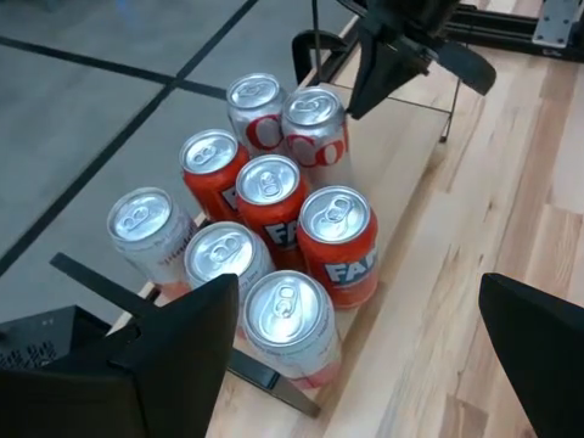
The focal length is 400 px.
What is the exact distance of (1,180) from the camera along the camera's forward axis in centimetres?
196.0

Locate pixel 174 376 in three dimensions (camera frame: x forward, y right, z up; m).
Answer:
(0.072, -0.021, -0.028)

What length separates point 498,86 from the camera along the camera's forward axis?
23.07 inches

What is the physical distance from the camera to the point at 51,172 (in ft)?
6.34

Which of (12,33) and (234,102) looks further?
(12,33)

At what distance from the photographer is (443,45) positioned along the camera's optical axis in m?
0.31

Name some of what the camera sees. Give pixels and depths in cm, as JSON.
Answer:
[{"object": "light wood floor", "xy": [515, 170], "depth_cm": 49.6}]

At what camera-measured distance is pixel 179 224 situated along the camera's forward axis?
1.123 ft

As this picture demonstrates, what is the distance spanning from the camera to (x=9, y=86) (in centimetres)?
241.1

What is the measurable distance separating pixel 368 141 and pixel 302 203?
21.1cm

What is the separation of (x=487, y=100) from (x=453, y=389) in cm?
42.5

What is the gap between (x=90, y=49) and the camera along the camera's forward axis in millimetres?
2477

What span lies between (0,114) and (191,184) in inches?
97.32

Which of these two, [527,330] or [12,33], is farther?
[12,33]

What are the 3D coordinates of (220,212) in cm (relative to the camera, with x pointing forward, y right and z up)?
(38.4, -6.7, 0.6)

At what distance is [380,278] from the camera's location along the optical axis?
1.469 feet

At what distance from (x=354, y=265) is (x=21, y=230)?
73.79 inches

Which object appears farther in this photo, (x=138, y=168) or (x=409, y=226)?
(x=138, y=168)
